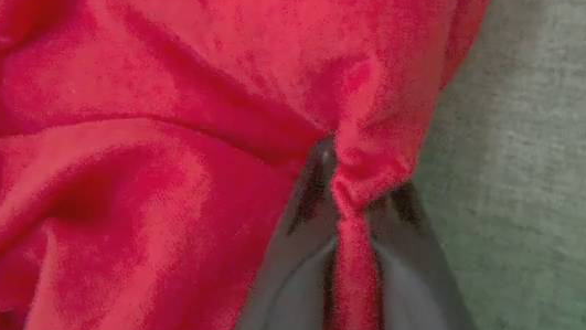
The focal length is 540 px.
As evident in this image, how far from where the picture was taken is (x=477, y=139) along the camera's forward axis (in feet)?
0.300

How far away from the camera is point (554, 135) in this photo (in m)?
0.083

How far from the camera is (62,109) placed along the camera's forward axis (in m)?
0.134

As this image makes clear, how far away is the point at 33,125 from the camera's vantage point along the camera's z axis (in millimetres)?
141

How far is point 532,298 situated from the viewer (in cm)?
8.7

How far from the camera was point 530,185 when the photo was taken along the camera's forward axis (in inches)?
3.40

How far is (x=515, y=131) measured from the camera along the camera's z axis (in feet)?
0.286
